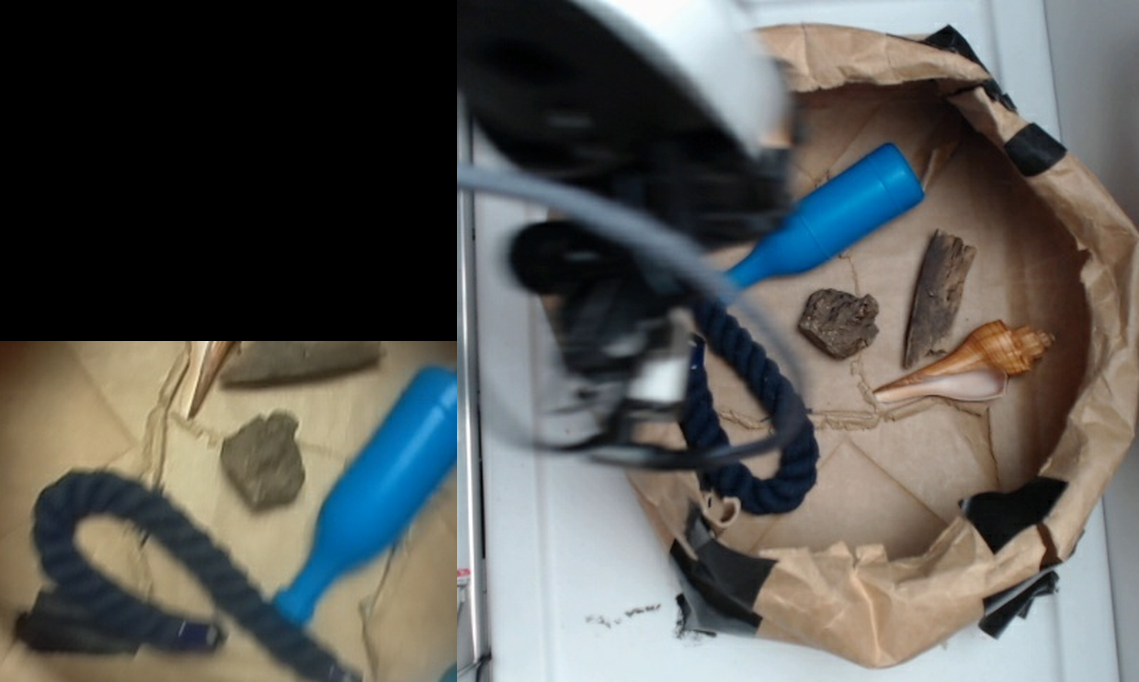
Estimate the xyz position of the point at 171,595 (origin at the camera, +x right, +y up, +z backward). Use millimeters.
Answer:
(-26, -38, -247)

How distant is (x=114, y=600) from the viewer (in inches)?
9.57

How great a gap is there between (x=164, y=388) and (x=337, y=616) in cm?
13.1

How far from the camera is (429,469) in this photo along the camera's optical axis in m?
0.230

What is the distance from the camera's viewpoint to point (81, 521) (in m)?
0.247

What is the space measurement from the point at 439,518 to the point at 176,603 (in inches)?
4.89

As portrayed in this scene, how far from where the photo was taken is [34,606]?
242 millimetres

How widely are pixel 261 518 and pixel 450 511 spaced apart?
0.085m

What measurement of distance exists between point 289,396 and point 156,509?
8.2 centimetres

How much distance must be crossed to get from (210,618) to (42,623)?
76mm

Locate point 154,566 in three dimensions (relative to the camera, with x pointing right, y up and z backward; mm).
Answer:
(-33, -25, -248)

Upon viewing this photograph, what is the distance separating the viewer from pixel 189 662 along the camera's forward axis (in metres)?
0.244

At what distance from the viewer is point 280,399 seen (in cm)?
25.9

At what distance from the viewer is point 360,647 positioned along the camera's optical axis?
24.6cm

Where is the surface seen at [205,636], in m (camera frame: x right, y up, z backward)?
(-0.010, -0.055, -0.244)

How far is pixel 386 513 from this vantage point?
0.233 m

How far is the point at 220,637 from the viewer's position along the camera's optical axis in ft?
0.803
